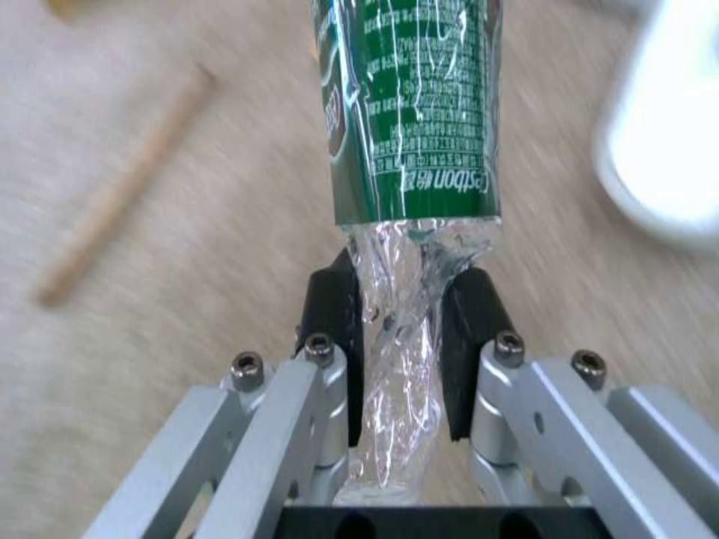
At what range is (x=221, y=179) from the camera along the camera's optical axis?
395 mm

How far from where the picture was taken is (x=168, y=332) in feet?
1.029

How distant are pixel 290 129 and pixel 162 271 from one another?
0.173 meters

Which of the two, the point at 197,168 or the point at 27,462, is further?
the point at 197,168

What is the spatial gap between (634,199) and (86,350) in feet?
1.455

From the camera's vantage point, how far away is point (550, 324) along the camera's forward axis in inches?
9.39

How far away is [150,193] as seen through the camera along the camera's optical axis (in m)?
0.409

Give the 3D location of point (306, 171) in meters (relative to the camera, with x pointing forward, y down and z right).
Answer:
(0.365, -0.074, -0.054)

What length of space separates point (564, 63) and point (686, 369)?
23.7 centimetres

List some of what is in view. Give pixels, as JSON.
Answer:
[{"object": "green label", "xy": [412, 113]}]

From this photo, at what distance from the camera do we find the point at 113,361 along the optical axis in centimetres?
31.3

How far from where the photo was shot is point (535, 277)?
256mm

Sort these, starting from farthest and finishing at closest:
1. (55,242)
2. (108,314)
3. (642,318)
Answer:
(55,242), (108,314), (642,318)

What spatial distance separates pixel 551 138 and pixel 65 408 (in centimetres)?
44.5

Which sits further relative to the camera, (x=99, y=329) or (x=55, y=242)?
(x=55, y=242)

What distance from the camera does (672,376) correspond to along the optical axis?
0.209 m

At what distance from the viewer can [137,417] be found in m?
0.280

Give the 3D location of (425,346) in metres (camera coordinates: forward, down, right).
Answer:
(0.106, 0.017, 0.019)
